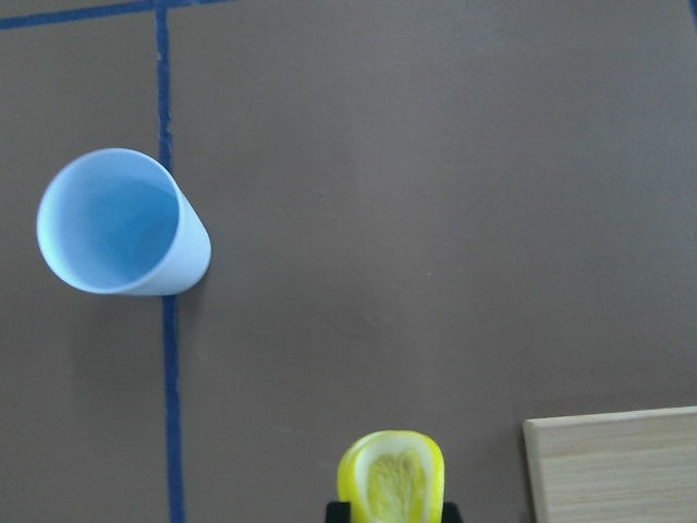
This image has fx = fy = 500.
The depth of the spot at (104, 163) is 27.7 centimetres.
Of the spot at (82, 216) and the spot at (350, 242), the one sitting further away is the spot at (350, 242).
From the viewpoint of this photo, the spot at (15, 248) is 34.9 centimetres away.
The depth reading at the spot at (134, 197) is 31.4 centimetres.
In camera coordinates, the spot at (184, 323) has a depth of 33.4 centimetres.
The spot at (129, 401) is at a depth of 32.4 centimetres.
